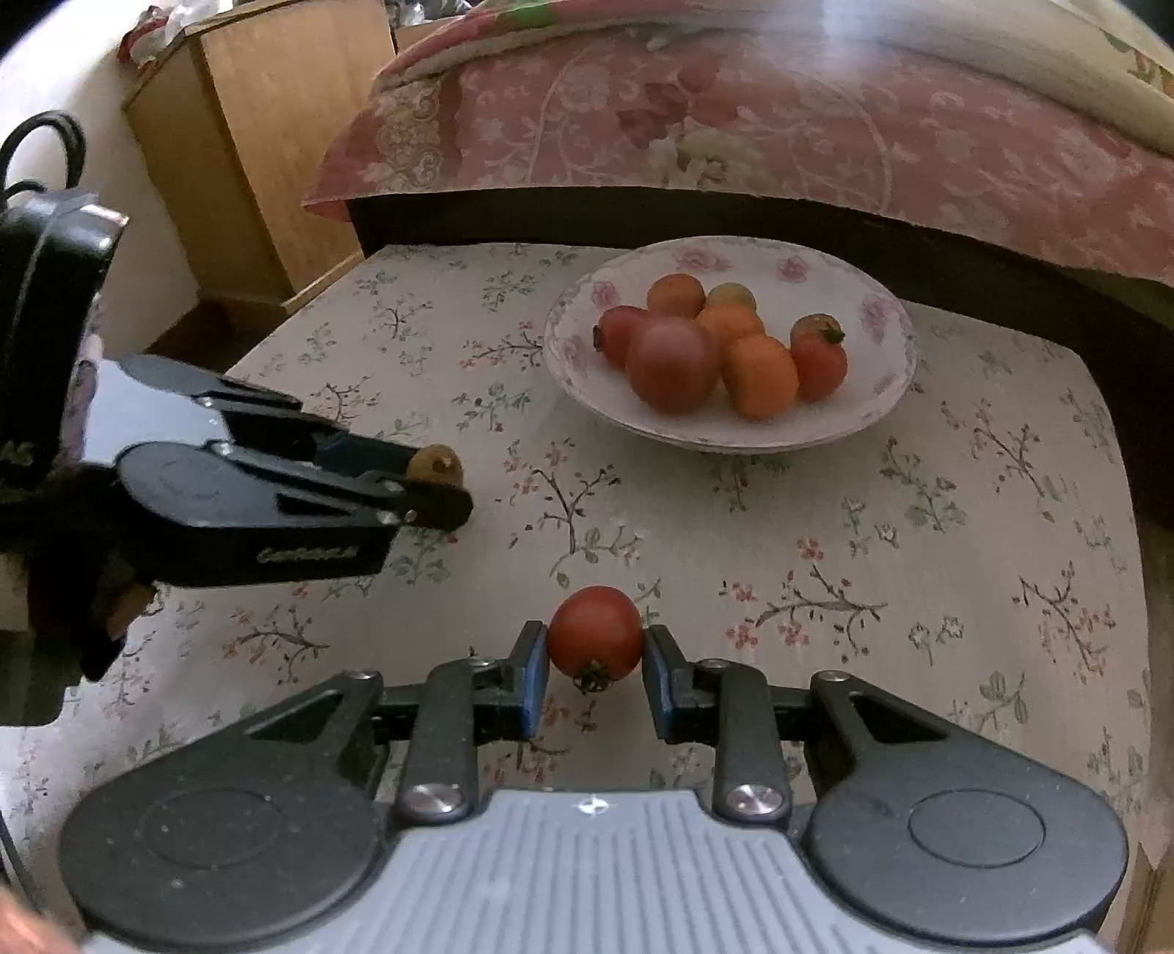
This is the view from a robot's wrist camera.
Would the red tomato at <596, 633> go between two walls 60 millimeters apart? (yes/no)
Yes

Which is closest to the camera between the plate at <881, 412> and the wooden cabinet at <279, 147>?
The plate

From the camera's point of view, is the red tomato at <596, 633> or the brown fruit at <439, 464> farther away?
The brown fruit

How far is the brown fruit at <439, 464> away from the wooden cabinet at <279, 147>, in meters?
0.77 meters

